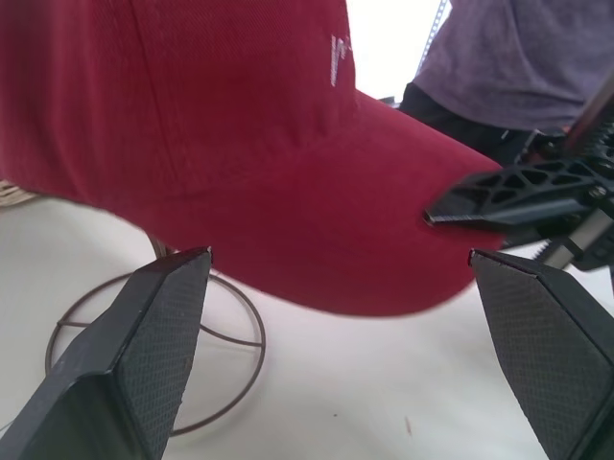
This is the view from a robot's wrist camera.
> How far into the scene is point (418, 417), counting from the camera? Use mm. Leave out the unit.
287
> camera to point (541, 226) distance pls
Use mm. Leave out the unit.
153
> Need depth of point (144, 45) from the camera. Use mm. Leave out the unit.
91
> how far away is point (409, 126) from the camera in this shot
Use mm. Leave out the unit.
173
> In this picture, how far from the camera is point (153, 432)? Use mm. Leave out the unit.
66
